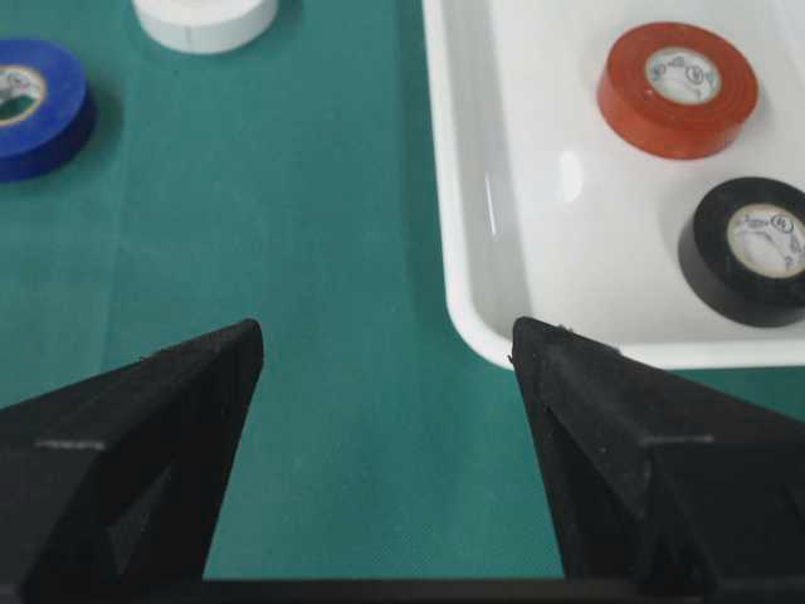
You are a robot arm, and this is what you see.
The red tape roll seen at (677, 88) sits 39 cm from the camera.
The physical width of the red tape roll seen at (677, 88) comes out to 7 cm.
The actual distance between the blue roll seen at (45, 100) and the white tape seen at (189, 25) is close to 8 cm.
